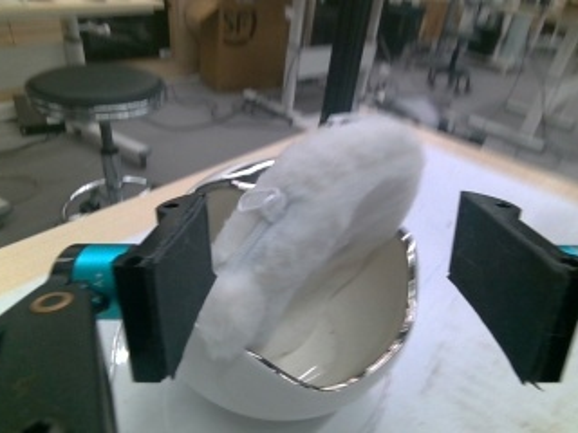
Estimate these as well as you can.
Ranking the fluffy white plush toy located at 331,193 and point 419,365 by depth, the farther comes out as point 419,365.
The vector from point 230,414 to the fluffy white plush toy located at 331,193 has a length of 13.6 centimeters.
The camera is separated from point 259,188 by 14.0 centimeters.
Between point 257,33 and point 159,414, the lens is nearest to point 159,414.
